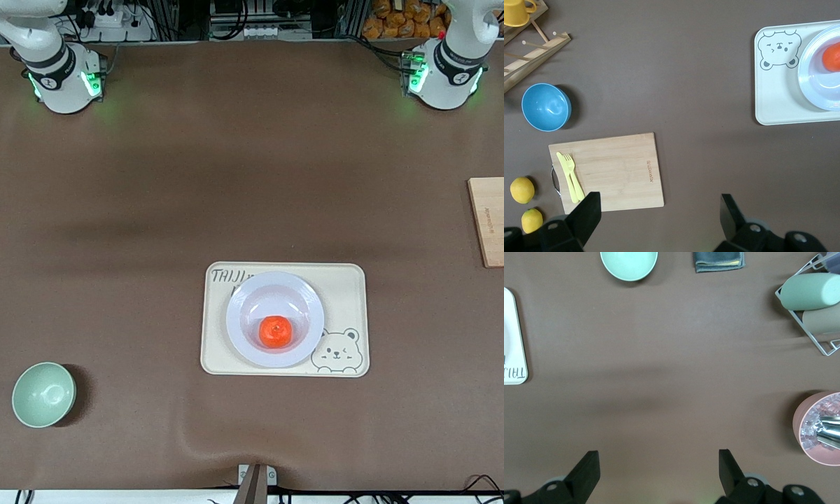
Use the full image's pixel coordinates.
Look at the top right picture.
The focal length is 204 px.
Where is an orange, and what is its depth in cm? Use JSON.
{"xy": [832, 56], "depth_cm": 50.6}
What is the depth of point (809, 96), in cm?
56.6
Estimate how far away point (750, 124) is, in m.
0.592
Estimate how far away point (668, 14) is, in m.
0.548
